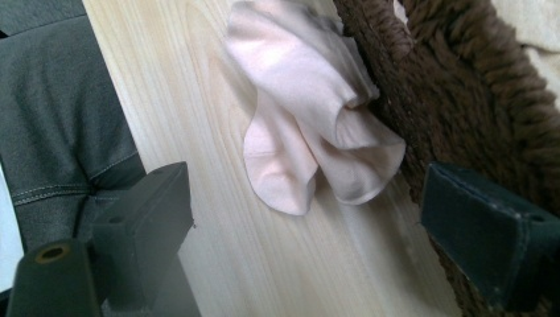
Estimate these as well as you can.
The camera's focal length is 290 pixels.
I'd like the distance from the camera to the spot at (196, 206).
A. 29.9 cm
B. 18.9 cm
B
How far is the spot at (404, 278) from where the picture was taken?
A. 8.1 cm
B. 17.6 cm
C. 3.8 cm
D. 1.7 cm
B
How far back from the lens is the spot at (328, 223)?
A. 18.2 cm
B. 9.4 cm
A
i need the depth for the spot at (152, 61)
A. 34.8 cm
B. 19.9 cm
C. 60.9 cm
B
